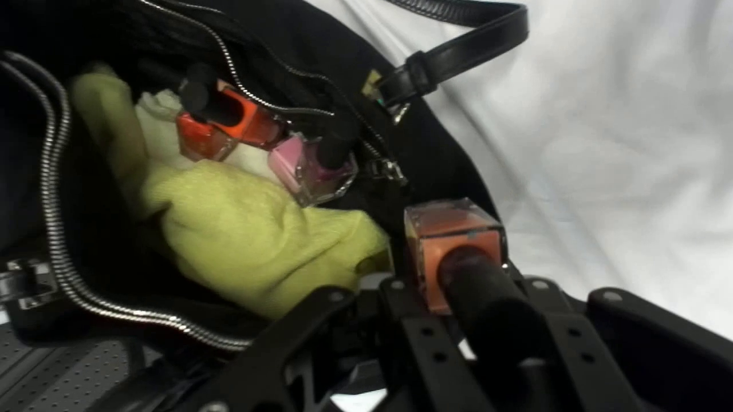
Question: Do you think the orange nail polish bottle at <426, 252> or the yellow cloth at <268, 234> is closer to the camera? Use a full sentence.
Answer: Out of the orange nail polish bottle at <426, 252> and the yellow cloth at <268, 234>, closest to the camera is the orange nail polish bottle.

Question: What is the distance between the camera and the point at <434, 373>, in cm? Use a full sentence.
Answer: The depth of the point at <434, 373> is 8.3 cm.

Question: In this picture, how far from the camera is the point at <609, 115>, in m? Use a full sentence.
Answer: The distance between the lens and the point at <609, 115> is 0.265 m.

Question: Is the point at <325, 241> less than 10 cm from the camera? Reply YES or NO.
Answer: NO

